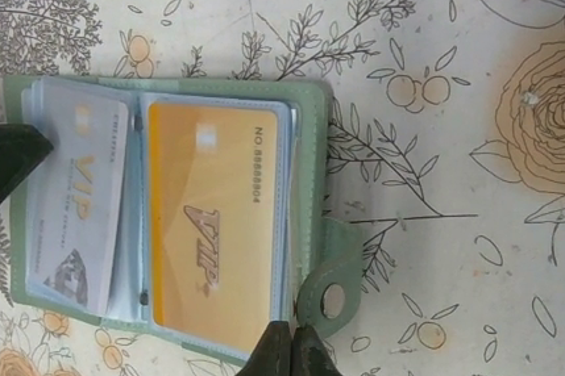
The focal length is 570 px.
Query: What does the gold credit card seen at (211, 142) measure lengthwise (centimetres)? Tell me briefly.
Result: My estimate is 8.5 centimeters.
Query: What's the camera's distance to the gold credit card seen at (211, 142) (centimetres)? Tell me briefly.
Result: Roughly 19.3 centimeters.
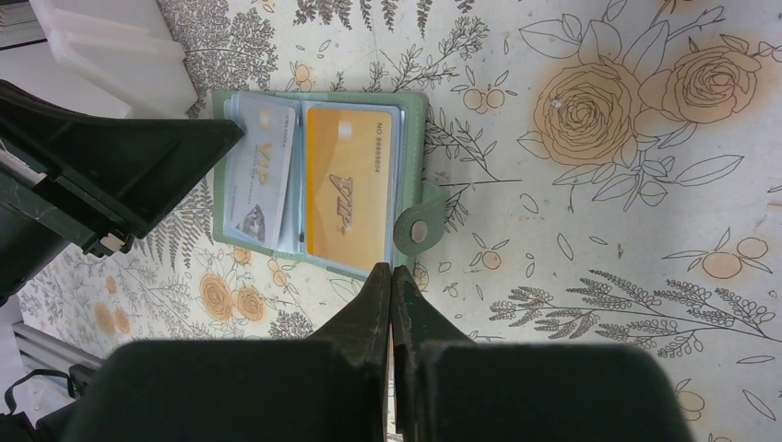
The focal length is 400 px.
Query: What does the orange credit card seen at (349, 133) measure lengthwise (centimetres)? Tell me briefly.
Result: My estimate is 8.6 centimeters.
Query: What's the camera's distance to the orange credit card seen at (349, 133) (centimetres)? Tell me briefly.
Result: Roughly 20.8 centimeters.
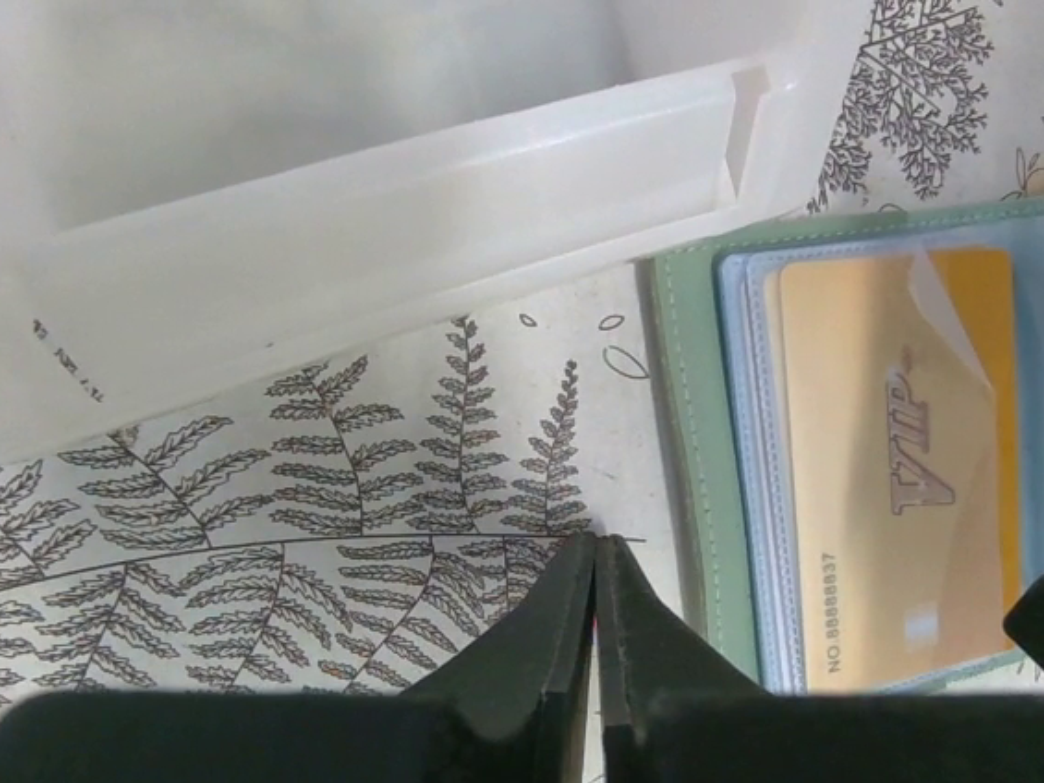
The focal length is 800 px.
Query: What does the gold card seen at (900, 361) measure lengthwise (centimetres)? Tell me briefly.
Result: My estimate is 8.5 centimeters.
Query: What's the camera's distance to the gold card seen at (900, 361) (centimetres)? Tell me briefly.
Result: Roughly 15.7 centimeters.
